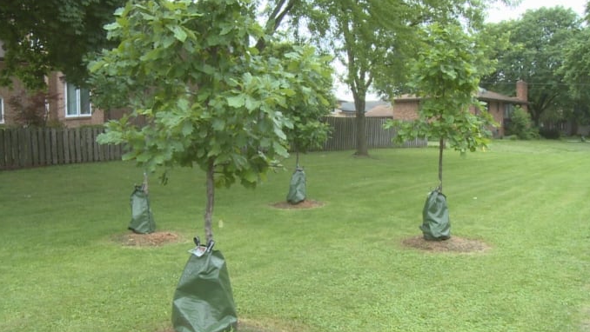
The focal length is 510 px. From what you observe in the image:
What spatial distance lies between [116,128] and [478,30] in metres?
17.4

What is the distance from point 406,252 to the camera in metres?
6.73

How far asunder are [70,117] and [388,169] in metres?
15.2

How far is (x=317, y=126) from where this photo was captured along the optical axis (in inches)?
453

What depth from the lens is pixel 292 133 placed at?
11419 mm

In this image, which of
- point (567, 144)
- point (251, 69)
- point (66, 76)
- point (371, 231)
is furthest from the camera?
point (567, 144)

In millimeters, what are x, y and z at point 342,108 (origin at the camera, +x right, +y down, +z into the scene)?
(6463, -7883, 70185)

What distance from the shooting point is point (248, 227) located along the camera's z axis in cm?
833

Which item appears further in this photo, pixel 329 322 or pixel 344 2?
pixel 344 2

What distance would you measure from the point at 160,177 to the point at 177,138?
81 cm

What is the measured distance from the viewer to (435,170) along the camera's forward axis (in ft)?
57.2

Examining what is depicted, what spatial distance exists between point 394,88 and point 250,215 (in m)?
11.9

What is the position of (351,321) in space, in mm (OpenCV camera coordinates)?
(489, 1334, 4411)

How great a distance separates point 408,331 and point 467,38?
4.32 m

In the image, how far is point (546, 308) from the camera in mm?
4715

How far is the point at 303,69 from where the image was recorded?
3643 millimetres

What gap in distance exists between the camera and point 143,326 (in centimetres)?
428

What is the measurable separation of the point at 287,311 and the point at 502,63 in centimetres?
5136

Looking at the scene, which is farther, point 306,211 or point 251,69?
point 306,211

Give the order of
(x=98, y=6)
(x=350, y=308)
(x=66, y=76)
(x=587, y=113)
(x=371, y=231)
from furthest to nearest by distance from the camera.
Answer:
(x=587, y=113), (x=66, y=76), (x=98, y=6), (x=371, y=231), (x=350, y=308)

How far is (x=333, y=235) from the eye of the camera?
771cm

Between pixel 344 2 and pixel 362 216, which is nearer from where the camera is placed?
pixel 362 216

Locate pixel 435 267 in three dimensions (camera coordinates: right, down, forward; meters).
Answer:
(1.66, 1.20, 6.07)
